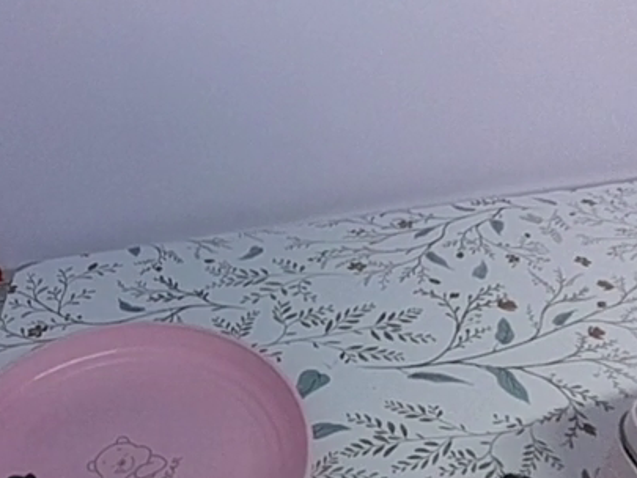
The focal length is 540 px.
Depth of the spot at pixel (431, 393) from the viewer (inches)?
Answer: The camera is 12.5in from the spot at pixel (431, 393).
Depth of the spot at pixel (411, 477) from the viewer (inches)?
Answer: The camera is 10.4in from the spot at pixel (411, 477).
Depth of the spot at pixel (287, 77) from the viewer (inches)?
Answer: The camera is 18.4in from the spot at pixel (287, 77).
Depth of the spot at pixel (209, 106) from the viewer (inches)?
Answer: The camera is 18.0in from the spot at pixel (209, 106).
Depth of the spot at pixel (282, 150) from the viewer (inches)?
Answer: The camera is 19.6in from the spot at pixel (282, 150).
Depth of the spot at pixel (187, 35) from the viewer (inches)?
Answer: The camera is 16.6in from the spot at pixel (187, 35).
